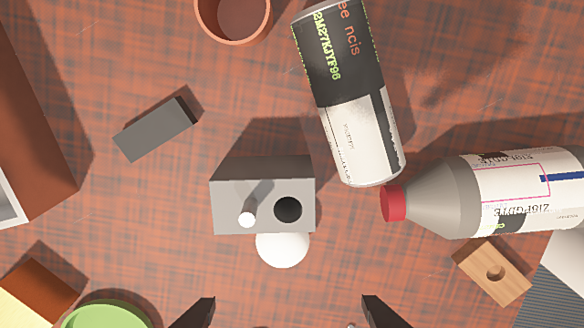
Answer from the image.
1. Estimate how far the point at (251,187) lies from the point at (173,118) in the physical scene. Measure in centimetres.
about 9.1 centimeters
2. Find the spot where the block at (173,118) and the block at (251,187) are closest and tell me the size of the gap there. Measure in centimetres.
about 3.8 centimeters
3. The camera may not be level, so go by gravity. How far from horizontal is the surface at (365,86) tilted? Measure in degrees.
about 19°
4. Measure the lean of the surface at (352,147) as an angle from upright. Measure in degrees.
about 63°
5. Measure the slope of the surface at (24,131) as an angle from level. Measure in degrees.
about 90°
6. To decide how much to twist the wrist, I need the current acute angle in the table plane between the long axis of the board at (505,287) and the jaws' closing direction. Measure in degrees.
about 43°
